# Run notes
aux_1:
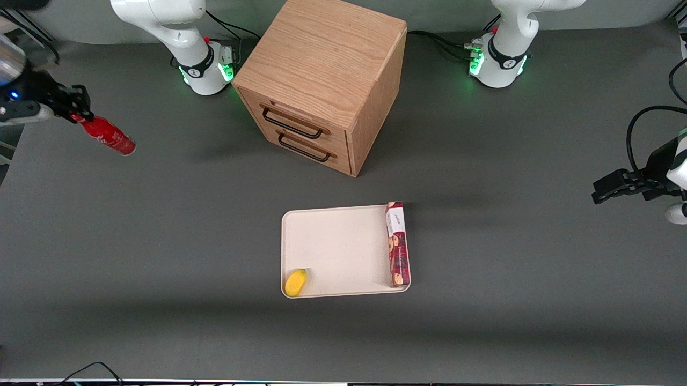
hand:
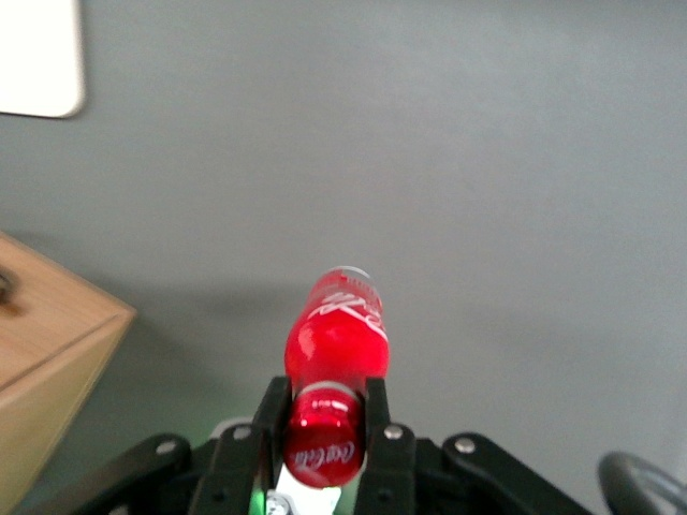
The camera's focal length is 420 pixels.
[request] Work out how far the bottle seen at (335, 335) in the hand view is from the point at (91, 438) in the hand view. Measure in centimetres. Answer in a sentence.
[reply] The segment joining the bottle seen at (335, 335) in the hand view and the point at (91, 438) in the hand view has a length of 67.5cm.
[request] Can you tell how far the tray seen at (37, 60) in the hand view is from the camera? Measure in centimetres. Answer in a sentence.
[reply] Measured from the camera, the tray seen at (37, 60) in the hand view is 52.1cm away.
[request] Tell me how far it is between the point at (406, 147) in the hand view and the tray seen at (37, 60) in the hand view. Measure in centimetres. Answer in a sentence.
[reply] Between the point at (406, 147) in the hand view and the tray seen at (37, 60) in the hand view, the distance is 48.6cm.
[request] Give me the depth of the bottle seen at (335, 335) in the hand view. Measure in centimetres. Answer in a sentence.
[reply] The bottle seen at (335, 335) in the hand view has a depth from the camera of 16.4cm.
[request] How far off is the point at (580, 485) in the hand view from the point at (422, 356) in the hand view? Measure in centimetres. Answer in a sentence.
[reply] Measured in 3D, the distance from the point at (422, 356) in the hand view to the point at (580, 485) in the hand view is 37.0cm.
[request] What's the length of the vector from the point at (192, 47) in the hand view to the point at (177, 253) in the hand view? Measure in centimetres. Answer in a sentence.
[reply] Measured point to point, the point at (192, 47) in the hand view and the point at (177, 253) in the hand view are 27.3cm apart.
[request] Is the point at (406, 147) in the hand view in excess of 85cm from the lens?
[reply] no
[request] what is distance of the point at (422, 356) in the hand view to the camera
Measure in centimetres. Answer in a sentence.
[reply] Along the camera's viewing axis, the point at (422, 356) in the hand view is 63.1cm out.
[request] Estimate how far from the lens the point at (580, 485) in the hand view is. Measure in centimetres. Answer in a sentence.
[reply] The z-distance from the camera to the point at (580, 485) in the hand view is 69.3cm.
